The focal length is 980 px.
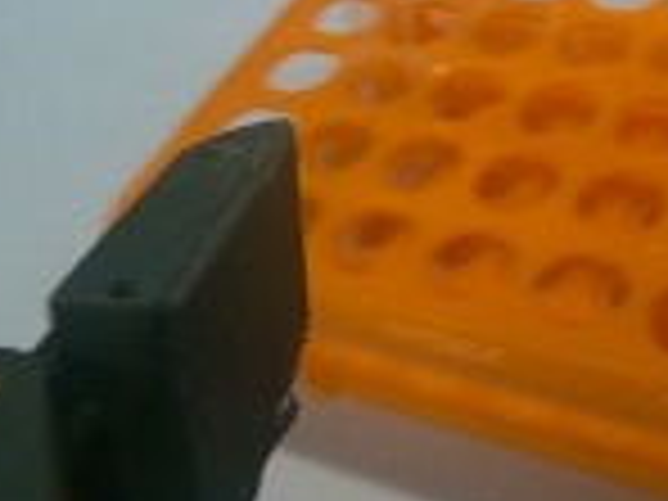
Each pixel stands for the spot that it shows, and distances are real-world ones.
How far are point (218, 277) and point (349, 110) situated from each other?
150mm

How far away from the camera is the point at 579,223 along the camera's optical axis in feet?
0.610

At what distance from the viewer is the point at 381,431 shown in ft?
0.748

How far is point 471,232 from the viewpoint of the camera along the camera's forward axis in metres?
0.193

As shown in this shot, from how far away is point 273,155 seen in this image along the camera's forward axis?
98 mm

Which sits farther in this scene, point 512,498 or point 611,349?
point 512,498

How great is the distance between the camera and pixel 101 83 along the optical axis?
0.355 meters

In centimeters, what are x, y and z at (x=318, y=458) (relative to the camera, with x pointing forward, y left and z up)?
(22.9, 0.2, -4.7)

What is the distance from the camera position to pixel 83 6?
0.392 metres

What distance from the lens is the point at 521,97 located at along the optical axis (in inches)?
8.44

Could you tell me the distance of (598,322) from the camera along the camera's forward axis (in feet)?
0.559

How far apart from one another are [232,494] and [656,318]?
0.105 meters

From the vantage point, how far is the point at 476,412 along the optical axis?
0.200m

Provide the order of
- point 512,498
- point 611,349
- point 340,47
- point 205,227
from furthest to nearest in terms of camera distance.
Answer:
point 340,47, point 512,498, point 611,349, point 205,227

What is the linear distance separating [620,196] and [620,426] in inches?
1.80

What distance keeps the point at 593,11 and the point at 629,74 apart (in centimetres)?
2.6

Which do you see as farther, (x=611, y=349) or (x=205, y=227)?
(x=611, y=349)

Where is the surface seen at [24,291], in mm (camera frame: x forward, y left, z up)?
(295, 84, -11)

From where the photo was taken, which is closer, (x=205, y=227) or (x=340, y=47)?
(x=205, y=227)

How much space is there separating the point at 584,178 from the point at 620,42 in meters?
0.046

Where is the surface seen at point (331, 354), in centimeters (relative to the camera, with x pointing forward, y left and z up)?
(21.7, 0.0, -2.2)

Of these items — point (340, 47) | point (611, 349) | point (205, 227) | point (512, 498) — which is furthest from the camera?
point (340, 47)
